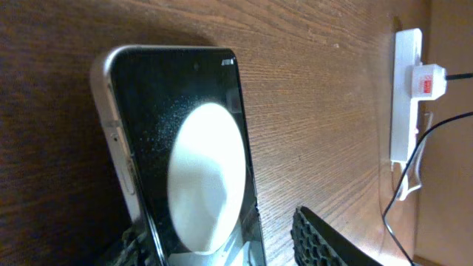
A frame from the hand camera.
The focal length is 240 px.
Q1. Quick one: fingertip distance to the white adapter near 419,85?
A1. 36.9 centimeters

